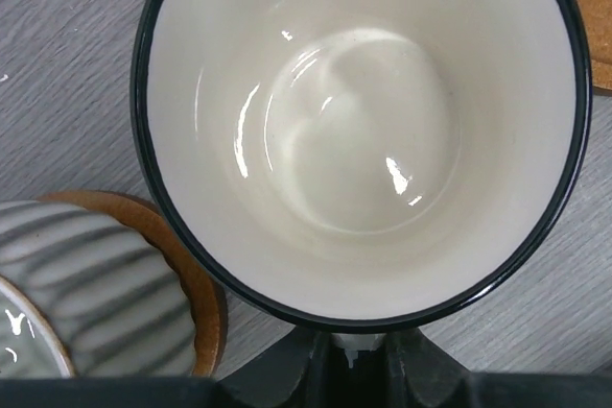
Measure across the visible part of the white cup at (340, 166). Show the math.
Real span: about 8.4 cm
Edges: (143, 166), (579, 166)
Span in pixels = 579 - 143 = 436 px
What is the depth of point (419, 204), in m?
0.11
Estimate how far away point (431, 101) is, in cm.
10.5
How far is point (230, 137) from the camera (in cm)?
10.0
